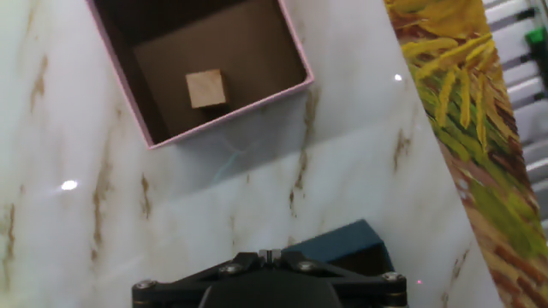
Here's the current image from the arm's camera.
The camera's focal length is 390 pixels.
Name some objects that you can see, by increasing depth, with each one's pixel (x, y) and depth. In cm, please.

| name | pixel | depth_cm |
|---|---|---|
| blue box | [356, 247] | 31.8 |
| wooden cube | [206, 88] | 34.2 |
| pink open box | [151, 45] | 37.0 |
| colorful painting | [449, 49] | 37.1 |

